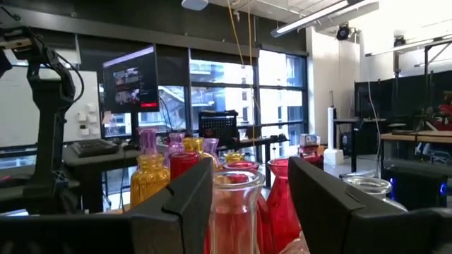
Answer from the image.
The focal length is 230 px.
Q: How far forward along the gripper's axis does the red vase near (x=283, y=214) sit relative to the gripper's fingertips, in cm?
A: 9.8 cm.
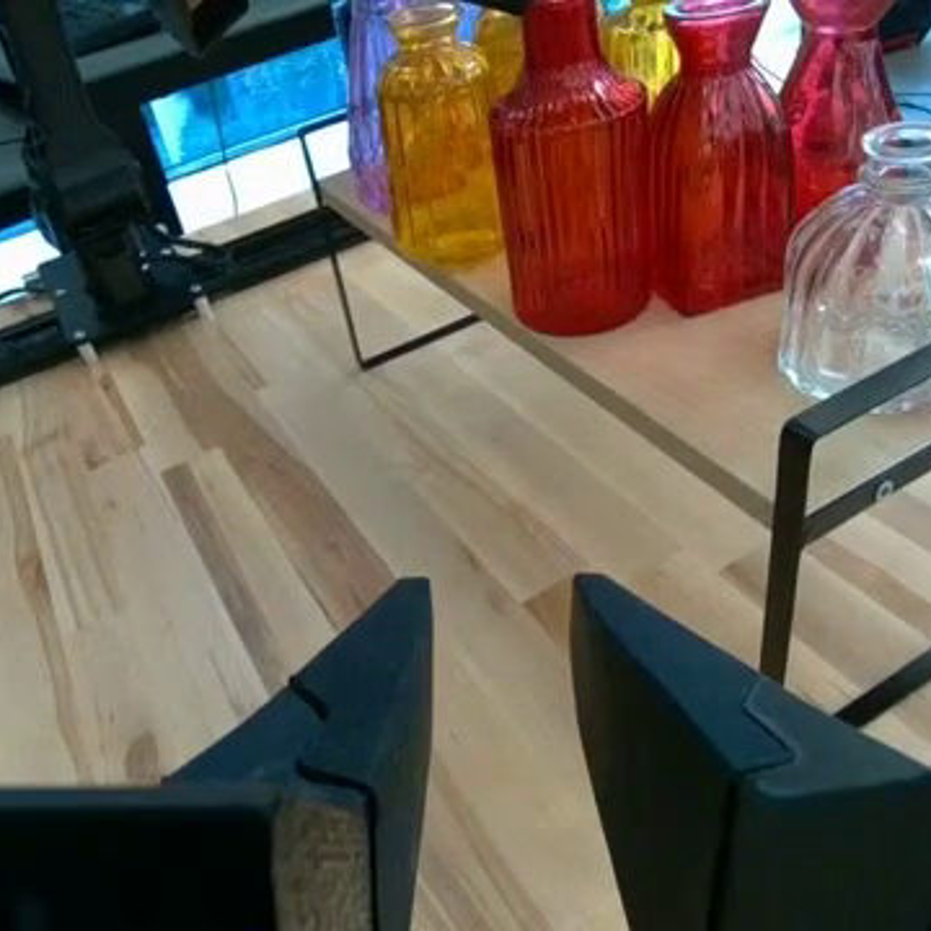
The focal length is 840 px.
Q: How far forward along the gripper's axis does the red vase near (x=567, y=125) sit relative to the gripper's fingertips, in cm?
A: 22.7 cm.
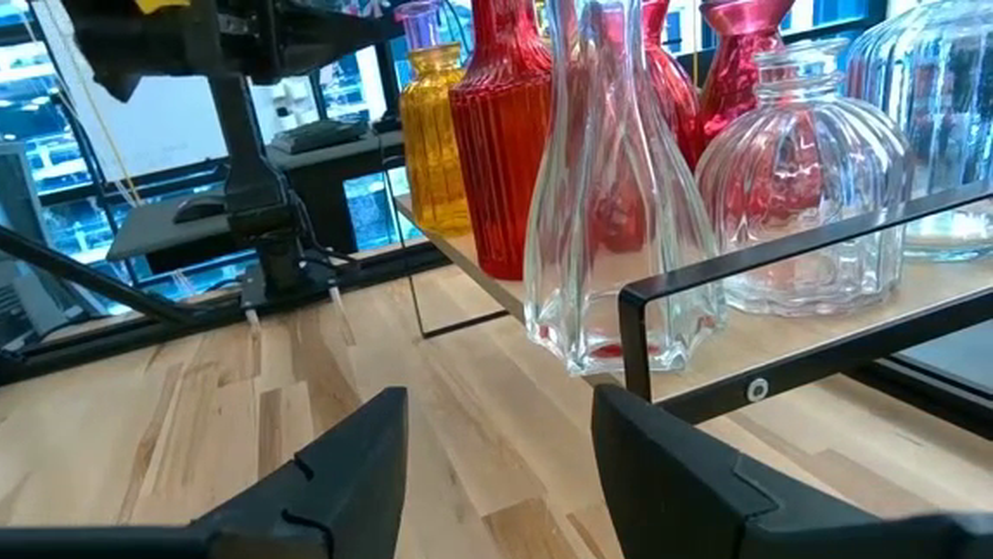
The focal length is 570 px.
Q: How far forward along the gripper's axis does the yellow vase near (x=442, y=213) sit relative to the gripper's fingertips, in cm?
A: 26.9 cm.
